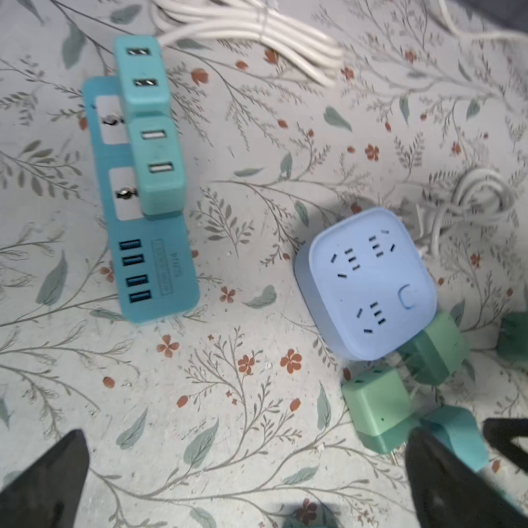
Which has the larger distance to the camera, the teal power strip at <148, 242> or the green cube plug at <435, 352>? Use a full sentence.
In terms of distance to the camera, between the teal power strip at <148, 242> and the green cube plug at <435, 352> the larger belongs to the green cube plug.
The green cube plug at <435, 352> width? Use a full sentence.
For the green cube plug at <435, 352>, the width is 5.1 cm.
Hey, how wide's the blue square socket block at <365, 282>? Use a full sentence.
The blue square socket block at <365, 282> has a width of 10.2 cm.
I want to know how far the blue square socket block at <365, 282> is from the camera. Use a full sentence.
Looking through the camera, the blue square socket block at <365, 282> is about 24.5 cm away.
